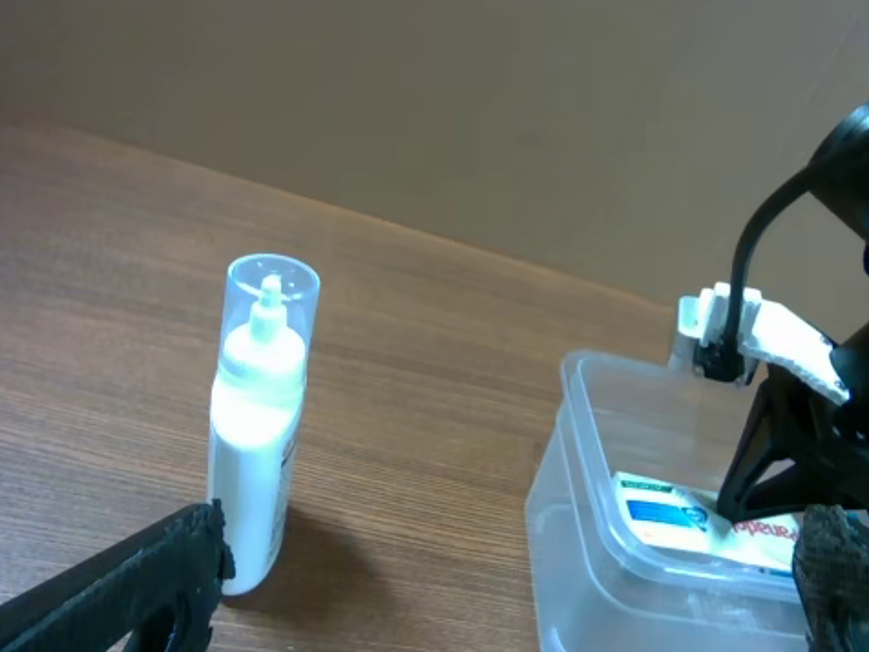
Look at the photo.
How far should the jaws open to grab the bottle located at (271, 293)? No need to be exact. Around 3 cm
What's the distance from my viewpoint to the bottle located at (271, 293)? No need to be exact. Around 20 cm
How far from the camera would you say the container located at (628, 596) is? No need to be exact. Around 21 cm
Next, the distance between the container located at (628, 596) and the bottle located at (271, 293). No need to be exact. Around 16 cm
